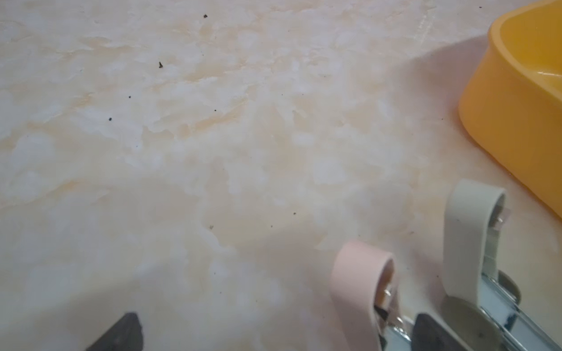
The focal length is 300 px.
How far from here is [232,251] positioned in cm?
17.1

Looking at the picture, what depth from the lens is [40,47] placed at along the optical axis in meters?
0.249

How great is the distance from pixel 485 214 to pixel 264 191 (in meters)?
0.117

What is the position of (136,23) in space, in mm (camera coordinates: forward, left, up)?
(279, 139, 137)

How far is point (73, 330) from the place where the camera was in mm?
144

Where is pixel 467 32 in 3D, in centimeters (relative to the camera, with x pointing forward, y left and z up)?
(31.9, -20.0, 14.4)

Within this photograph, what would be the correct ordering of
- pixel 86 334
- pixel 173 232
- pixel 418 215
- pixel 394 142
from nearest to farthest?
pixel 86 334
pixel 173 232
pixel 418 215
pixel 394 142

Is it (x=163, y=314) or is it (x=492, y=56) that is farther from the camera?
(x=492, y=56)

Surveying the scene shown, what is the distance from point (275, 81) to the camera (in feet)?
0.827

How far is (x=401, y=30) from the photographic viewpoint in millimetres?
312

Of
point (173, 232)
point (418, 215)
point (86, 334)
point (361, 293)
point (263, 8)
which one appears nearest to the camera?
point (361, 293)

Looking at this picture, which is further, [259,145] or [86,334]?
[259,145]

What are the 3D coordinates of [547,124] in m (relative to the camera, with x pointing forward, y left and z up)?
(0.176, -0.154, 0.028)

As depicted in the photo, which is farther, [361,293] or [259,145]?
[259,145]

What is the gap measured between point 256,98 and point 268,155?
5.5 centimetres

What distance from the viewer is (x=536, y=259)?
0.610 feet

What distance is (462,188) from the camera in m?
0.125

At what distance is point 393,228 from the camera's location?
0.188 metres

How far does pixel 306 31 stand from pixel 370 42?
65mm

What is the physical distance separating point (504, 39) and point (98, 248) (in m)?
0.299

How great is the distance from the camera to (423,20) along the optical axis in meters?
0.326

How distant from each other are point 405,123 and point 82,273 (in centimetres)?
23.5

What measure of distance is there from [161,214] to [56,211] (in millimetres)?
60
